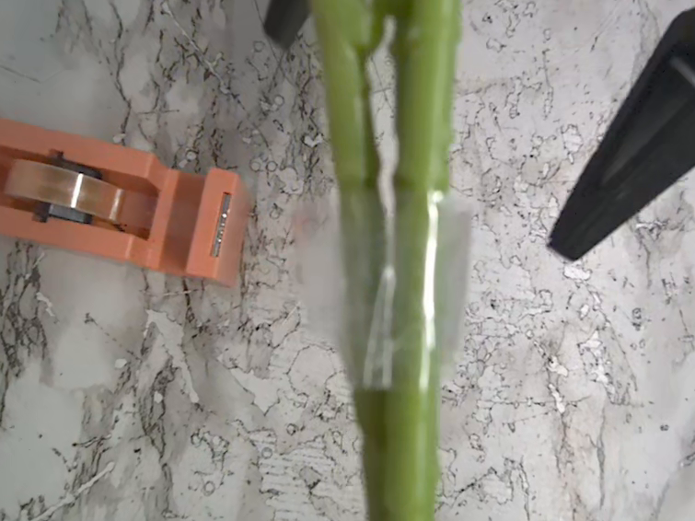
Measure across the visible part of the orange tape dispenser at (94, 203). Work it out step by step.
True size ~ 4.2 cm
Edges: (83, 252), (108, 143)
Size in pixels = sqrt((108 - 83)**2 + (252 - 143)**2) = 112 px
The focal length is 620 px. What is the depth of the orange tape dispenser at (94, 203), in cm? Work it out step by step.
Depth = focal length * true size / size in pixels = 620 * 4.2 / 112 = 23.2 cm
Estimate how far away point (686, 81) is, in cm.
13.9
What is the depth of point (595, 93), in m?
0.341
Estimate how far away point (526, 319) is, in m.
0.323
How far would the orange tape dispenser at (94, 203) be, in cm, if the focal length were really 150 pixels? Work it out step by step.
Depth = focal length * true size / size in pixels = 150 * 4.2 / 112 = 5.6 cm
